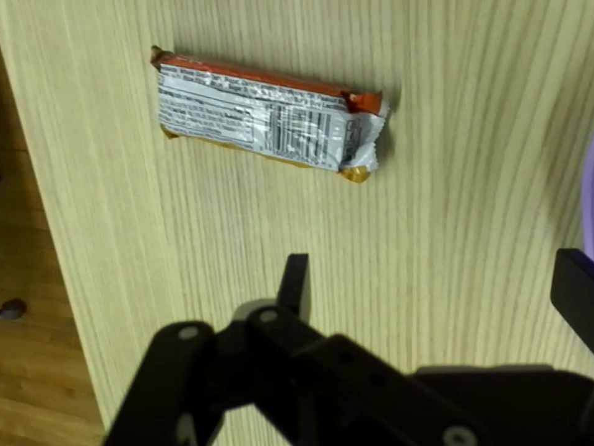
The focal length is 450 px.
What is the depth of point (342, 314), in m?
0.269
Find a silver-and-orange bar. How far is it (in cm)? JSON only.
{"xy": [268, 115], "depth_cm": 21.0}
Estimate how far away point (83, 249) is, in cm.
30.7
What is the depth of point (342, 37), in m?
0.216
